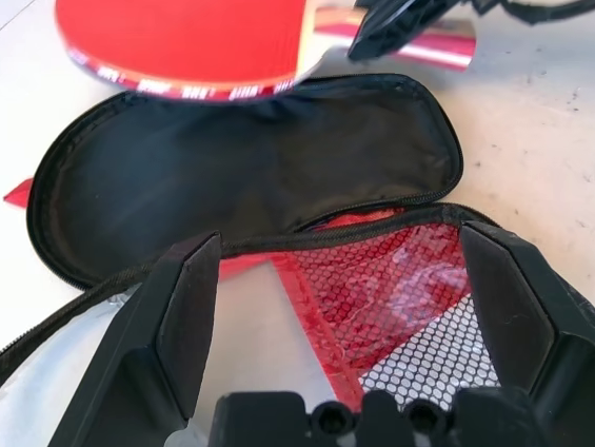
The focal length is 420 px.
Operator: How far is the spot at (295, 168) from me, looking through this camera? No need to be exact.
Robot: 26 cm
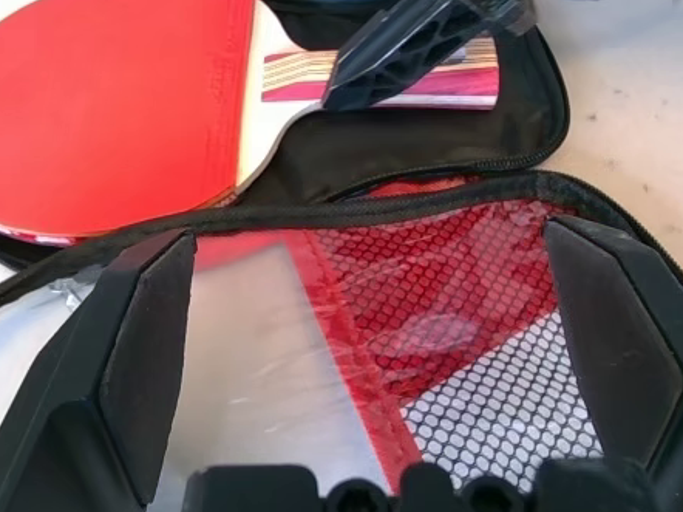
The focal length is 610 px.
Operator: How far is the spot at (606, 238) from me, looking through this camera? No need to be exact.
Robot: 10 cm
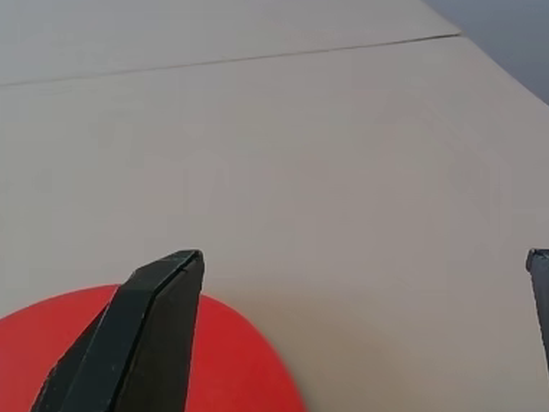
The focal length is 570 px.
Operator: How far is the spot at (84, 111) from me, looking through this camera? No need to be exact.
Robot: 39 cm
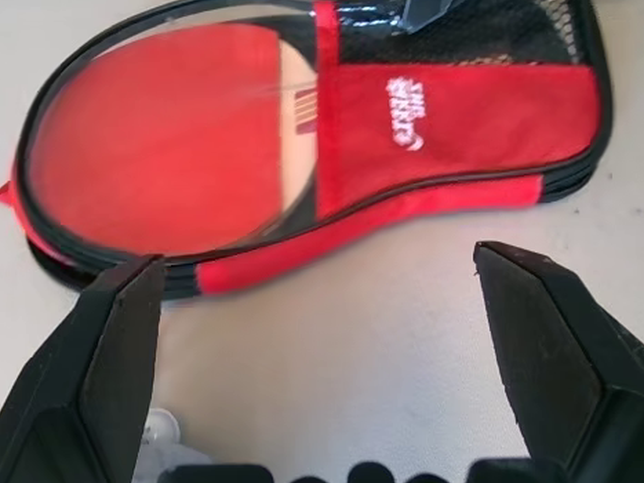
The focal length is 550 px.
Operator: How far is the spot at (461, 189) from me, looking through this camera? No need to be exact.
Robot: 23 cm
